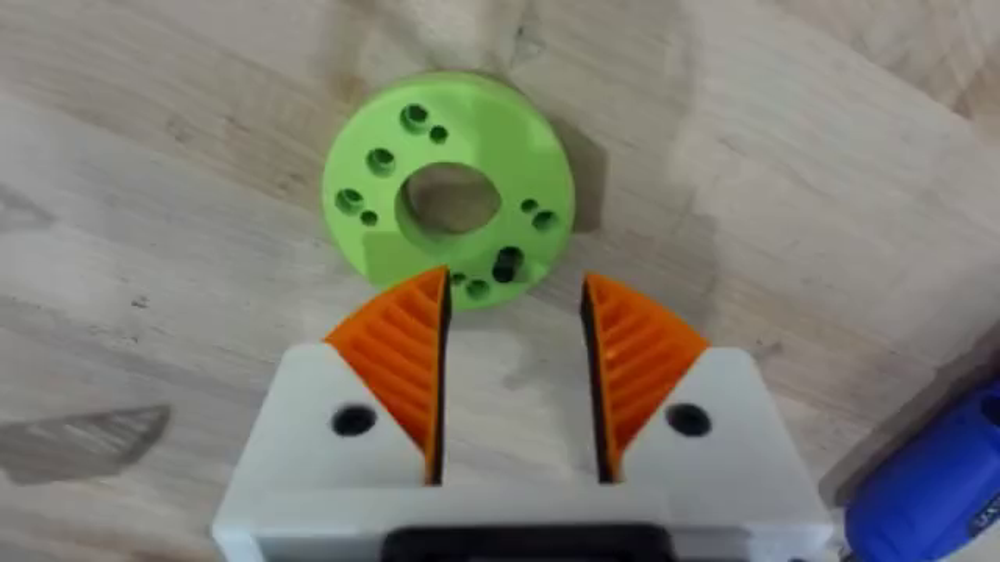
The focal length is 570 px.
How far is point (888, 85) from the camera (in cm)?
19.9
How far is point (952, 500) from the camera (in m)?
0.265
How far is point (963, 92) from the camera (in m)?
0.202
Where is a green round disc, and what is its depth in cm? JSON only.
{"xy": [449, 117], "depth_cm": 18.2}
